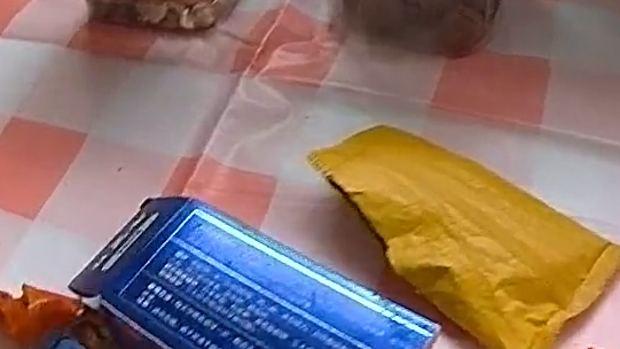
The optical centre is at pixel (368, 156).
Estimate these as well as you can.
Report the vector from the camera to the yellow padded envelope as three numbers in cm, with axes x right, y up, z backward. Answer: (4.6, -4.0, -27.4)
